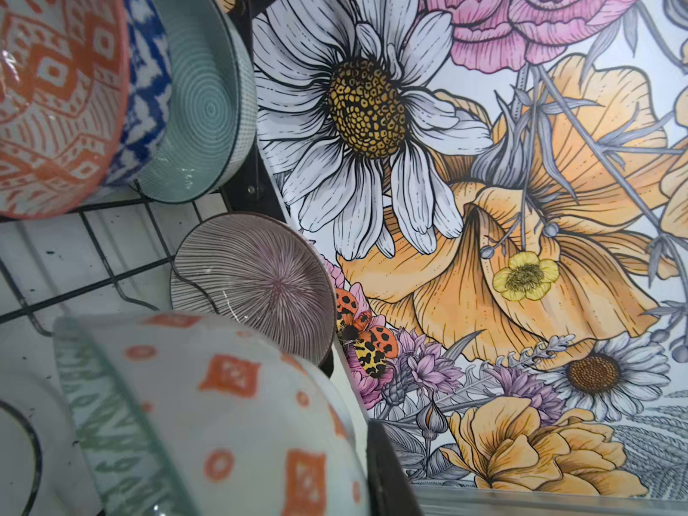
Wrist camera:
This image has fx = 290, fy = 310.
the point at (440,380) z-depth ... 409mm
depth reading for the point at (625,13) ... 249mm
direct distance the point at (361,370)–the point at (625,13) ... 457mm
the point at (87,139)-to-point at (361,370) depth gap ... 300mm
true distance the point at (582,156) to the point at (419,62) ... 182mm
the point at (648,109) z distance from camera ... 261mm
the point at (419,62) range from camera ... 302mm
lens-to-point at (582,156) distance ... 284mm
